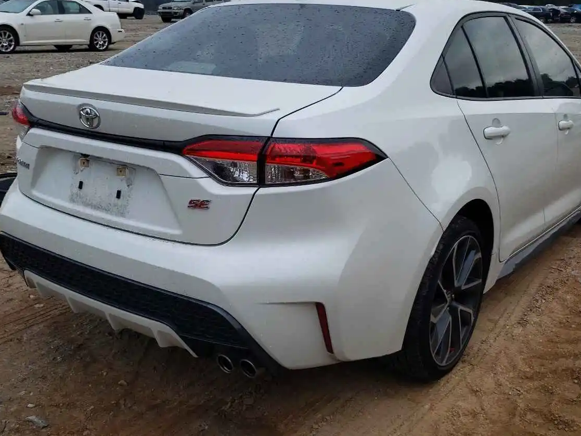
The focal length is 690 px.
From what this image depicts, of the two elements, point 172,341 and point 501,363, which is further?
point 501,363

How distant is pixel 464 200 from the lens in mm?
2837

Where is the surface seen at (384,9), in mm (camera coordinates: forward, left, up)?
(3138, -434, 958)

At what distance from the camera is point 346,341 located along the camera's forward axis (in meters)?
2.46

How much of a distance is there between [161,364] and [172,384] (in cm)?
17

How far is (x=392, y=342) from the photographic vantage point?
8.65 ft

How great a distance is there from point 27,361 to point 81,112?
1313 mm

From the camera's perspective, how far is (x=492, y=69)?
3367mm

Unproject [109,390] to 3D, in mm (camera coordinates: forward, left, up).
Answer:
(3035, 789, -752)

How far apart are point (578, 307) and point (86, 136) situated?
2.82 metres

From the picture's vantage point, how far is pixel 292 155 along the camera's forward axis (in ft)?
7.41

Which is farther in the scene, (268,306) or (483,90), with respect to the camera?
(483,90)

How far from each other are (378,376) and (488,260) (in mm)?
768

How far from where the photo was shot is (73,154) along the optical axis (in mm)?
2749

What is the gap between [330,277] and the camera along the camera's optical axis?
2329mm

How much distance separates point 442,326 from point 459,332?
184 millimetres

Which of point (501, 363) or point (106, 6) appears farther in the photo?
point (106, 6)

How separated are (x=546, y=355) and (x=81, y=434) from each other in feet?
7.10

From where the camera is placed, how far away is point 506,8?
3.81 metres

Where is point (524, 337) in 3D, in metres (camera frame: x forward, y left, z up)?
(3.50, -1.20, -0.61)

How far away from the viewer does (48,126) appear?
9.27 feet

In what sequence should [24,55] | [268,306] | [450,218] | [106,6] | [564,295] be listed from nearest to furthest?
[268,306], [450,218], [564,295], [24,55], [106,6]

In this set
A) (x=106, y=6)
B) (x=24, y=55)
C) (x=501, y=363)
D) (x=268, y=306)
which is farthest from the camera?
(x=106, y=6)
